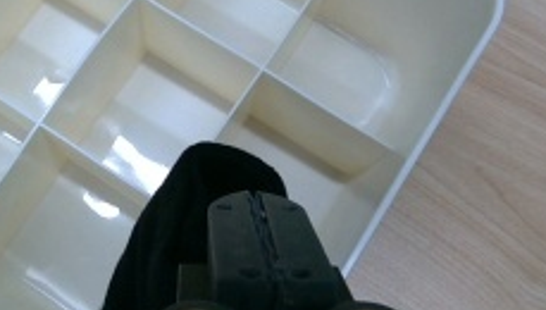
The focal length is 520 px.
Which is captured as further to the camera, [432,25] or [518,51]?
[518,51]

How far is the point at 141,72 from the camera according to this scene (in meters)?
0.242

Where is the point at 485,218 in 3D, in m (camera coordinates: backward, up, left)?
(-0.249, -0.030, -0.096)

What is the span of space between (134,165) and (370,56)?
12.3cm

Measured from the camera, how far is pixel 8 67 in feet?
0.770

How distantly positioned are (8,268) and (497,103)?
0.783 feet

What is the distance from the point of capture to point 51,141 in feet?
0.650

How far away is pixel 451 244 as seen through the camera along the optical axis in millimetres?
244

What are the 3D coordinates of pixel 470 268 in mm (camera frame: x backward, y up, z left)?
(-242, -51, -88)

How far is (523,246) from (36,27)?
0.248 meters

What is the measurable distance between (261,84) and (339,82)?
0.188 ft

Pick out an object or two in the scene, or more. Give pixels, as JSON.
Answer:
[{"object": "black cloth", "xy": [163, 263]}]

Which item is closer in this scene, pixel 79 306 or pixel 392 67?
pixel 79 306

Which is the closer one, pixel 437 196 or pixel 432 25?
pixel 432 25

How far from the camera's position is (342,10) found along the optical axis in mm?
250

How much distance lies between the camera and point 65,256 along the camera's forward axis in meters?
0.216

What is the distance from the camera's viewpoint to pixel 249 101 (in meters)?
0.216

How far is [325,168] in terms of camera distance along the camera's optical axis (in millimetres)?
241
